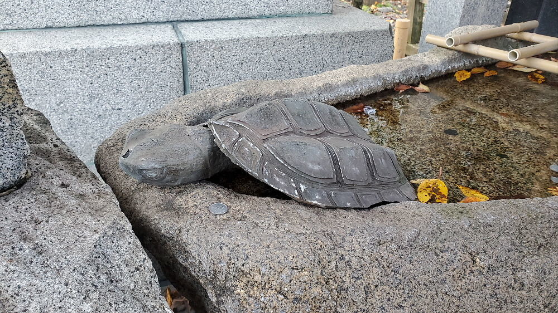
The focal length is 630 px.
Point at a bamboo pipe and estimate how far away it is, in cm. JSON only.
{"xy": [491, 33], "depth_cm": 181.5}
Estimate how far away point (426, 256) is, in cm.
103.8
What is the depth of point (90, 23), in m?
1.772
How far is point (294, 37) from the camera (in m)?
1.848
